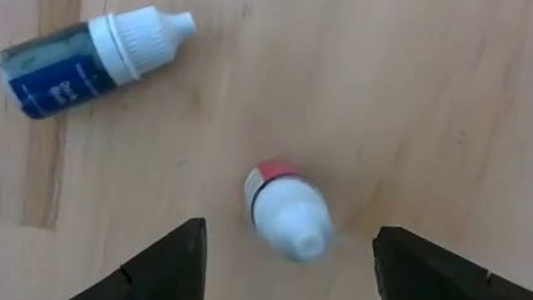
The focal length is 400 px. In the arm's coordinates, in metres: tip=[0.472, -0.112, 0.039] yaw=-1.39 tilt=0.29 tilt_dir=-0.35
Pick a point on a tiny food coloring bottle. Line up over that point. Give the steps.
Tiny food coloring bottle: pixel (285, 210)
Going straight down, the gripper lands at: (296, 238)
Error right in the image ~ -0.006 m
Error up in the image ~ 0.011 m
Image right, in the arm's axes = (cos(yaw), sin(yaw)) = (cos(-1.39), sin(-1.39)) = (0.180, -0.984)
Image up, in the arm's axes = (-sin(yaw), cos(yaw)) = (0.984, 0.180)
Move = error right * image right + error up * image up = -0.006 * (0.180, -0.984) + 0.011 * (0.984, 0.180) = (0.010, 0.008) m
Target = tip + move = (0.472, -0.112) + (0.010, 0.008) = (0.482, -0.104) m
Distance to move = sqrt(0.010**2 + 0.008**2) = 0.013 m
Lined up before moving (within 0.02 m)? 0.013 < 0.02, so yes
